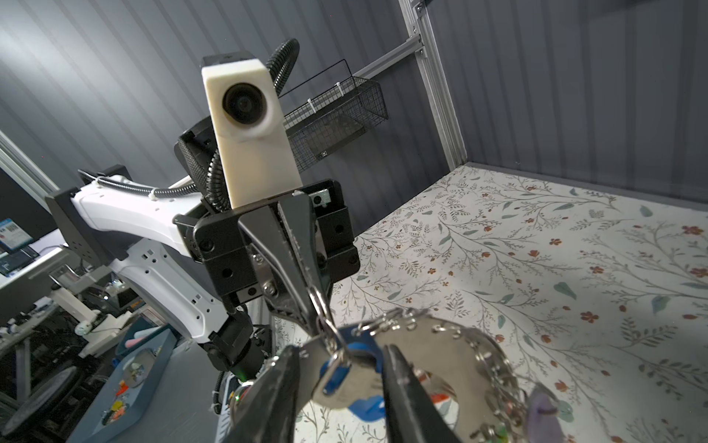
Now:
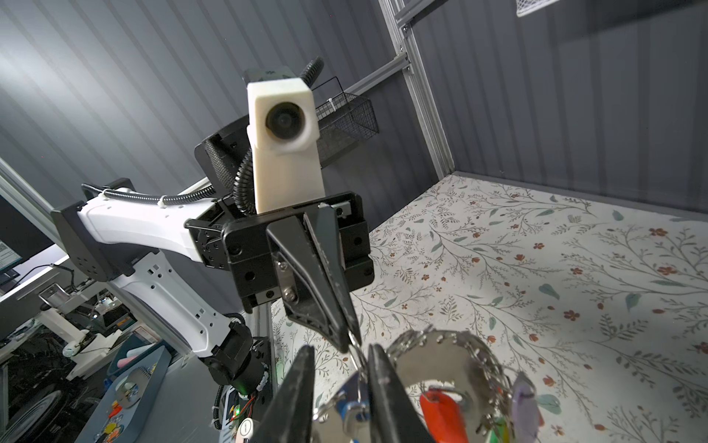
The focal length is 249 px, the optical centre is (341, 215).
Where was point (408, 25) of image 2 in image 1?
[423, 4]
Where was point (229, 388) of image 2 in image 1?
[230, 374]
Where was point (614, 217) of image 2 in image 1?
[642, 213]
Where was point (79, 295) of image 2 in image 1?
[87, 277]
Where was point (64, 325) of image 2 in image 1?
[76, 305]
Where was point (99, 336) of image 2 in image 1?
[109, 316]
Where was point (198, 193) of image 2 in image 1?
moved
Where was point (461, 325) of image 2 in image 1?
[468, 322]
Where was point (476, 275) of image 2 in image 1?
[485, 270]
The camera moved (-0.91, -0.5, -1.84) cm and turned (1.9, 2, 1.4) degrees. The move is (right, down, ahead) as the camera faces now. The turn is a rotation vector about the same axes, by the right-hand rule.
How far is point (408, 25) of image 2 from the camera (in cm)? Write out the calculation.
In image 1: (423, 4)
Lens distortion: small, but non-square pixels can throw off triangulation
Estimated depth: about 70.8 cm
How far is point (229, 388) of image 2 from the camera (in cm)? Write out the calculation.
In image 1: (230, 374)
Lens distortion: small, but non-square pixels can throw off triangulation
Estimated depth: about 56.1 cm
